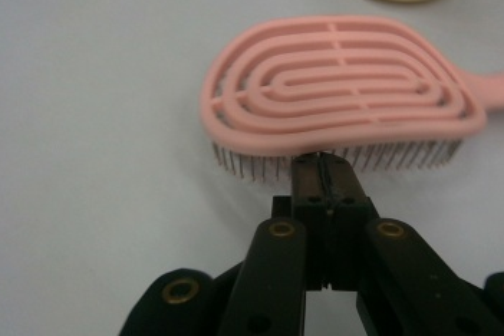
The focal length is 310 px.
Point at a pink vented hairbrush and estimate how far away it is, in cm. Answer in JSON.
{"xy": [339, 84], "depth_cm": 10.3}
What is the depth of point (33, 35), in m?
0.16
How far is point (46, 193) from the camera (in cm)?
12.5
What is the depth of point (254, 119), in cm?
9.3
